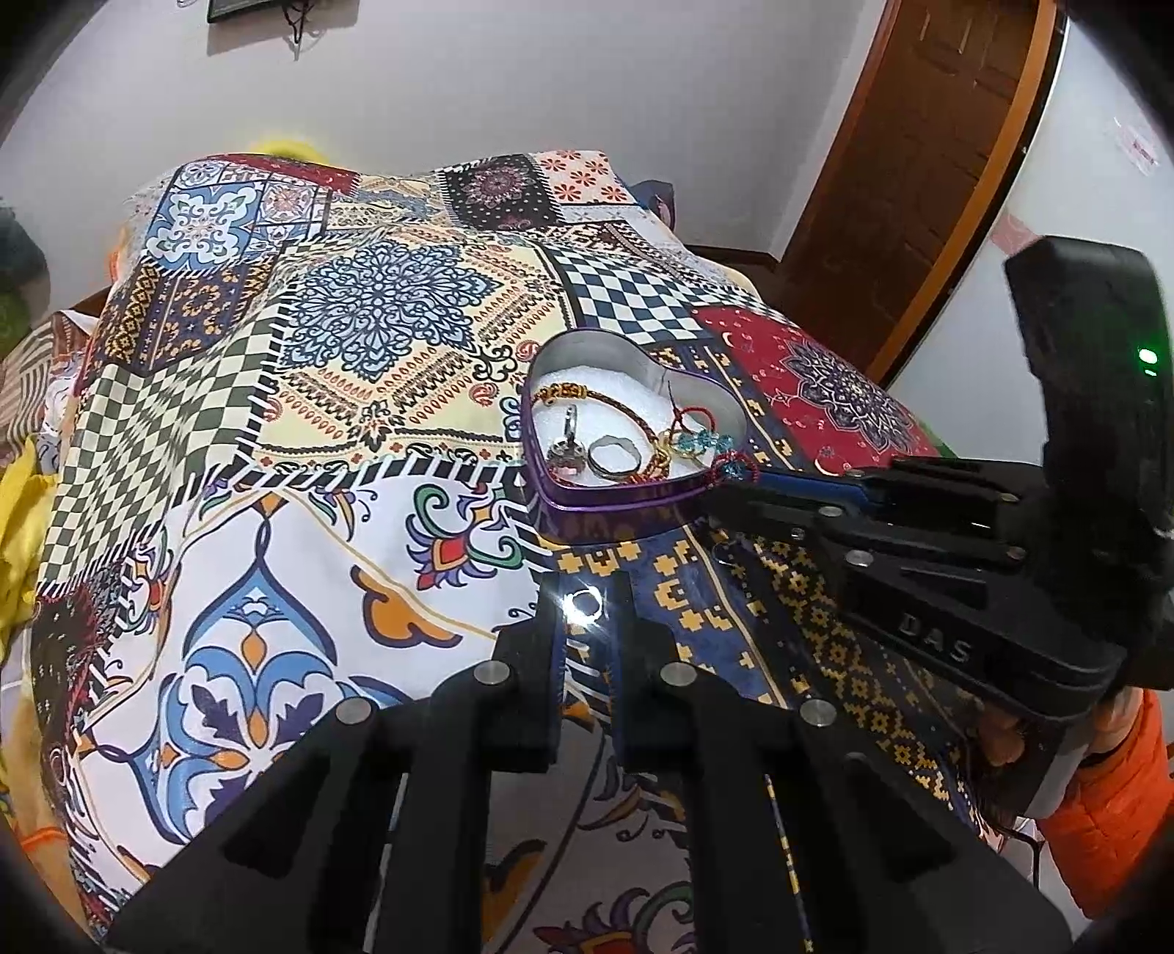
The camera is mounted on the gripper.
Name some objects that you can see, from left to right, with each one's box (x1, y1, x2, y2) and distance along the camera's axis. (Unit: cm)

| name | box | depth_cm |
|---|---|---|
| purple heart-shaped tin | [521, 329, 748, 543] | 16.0 |
| gold bracelet | [532, 382, 670, 484] | 17.5 |
| silver ring | [546, 404, 588, 475] | 17.6 |

